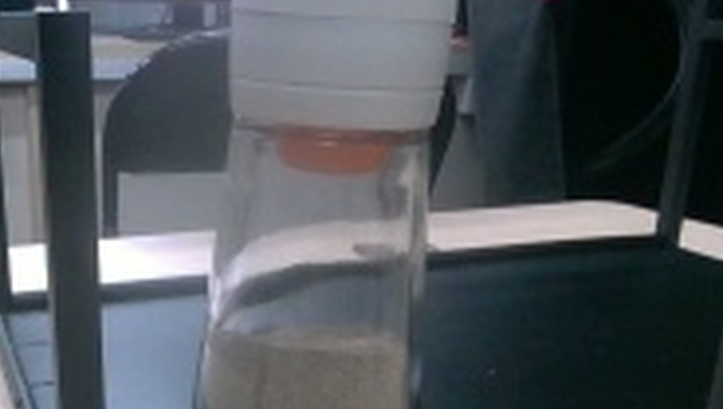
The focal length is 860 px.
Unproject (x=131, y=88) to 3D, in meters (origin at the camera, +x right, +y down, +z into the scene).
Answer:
(-0.303, -0.153, 1.117)

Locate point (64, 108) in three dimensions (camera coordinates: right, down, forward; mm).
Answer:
(-69, -23, 195)

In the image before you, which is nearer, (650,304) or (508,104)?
(650,304)

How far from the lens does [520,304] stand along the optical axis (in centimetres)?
49.9

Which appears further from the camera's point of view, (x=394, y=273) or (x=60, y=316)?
(x=394, y=273)

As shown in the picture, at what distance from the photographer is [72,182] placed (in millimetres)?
203

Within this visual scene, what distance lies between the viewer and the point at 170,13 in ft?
6.759

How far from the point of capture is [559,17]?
1.750m

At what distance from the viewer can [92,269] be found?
213mm

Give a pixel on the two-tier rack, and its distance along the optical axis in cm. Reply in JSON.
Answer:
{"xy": [72, 281], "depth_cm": 21.1}

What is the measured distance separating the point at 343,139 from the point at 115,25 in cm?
185.1

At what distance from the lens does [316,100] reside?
0.854ft

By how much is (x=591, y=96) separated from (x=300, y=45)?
1.637 m

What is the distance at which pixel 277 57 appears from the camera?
0.855 feet

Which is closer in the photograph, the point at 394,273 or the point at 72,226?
the point at 72,226

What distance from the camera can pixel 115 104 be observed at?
112.8cm

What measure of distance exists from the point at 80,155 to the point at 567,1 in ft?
5.415

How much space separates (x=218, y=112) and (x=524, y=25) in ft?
2.651
